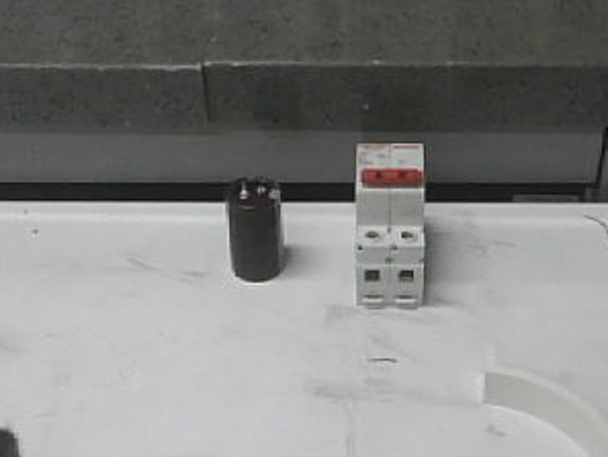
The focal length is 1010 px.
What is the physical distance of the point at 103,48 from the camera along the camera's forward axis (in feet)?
1.89

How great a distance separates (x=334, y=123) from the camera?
0.57 meters

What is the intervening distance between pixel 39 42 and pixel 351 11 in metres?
0.18

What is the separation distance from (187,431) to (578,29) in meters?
0.31

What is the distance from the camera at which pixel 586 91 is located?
54.4cm

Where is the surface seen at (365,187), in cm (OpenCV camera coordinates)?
(3.1, -2.0, 50.3)

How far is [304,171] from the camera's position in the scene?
60.5 centimetres

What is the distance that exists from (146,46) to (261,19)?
71 millimetres

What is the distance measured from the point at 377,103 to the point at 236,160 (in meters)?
0.10

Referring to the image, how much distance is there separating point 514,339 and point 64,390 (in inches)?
8.85

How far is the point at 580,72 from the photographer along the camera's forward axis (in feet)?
1.77

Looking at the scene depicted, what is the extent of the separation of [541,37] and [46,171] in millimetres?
303

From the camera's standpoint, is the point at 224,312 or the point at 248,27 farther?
the point at 248,27

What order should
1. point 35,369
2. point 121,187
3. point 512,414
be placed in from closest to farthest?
point 512,414 → point 35,369 → point 121,187

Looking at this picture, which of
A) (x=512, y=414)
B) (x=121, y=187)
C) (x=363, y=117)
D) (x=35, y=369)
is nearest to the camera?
(x=512, y=414)

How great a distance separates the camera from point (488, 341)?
50.8 centimetres

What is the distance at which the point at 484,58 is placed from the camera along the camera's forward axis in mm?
547

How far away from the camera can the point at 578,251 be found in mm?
562

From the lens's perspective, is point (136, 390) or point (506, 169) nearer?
point (136, 390)

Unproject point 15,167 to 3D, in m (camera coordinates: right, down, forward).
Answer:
(-0.176, -0.037, 0.616)

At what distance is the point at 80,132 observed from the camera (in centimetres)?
59.4

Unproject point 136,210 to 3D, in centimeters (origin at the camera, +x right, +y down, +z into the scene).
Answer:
(-10.2, -1.1, 61.2)

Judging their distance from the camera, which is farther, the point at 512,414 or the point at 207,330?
the point at 207,330
